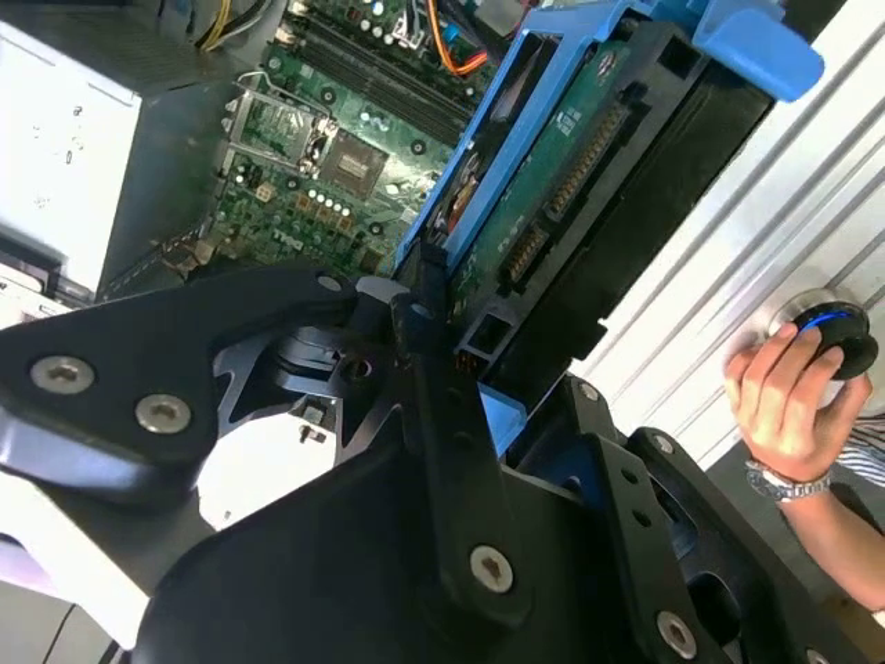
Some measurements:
Mirror this picture across its vertical midline: is the round blue-lit control knob now left or right of centre?
left
Which piece, left or right, would the small square chip @ (354,165) land in if the picture were sliced top to bottom at a point between the round blue-lit control knob and the small square chip @ (354,165)?
left
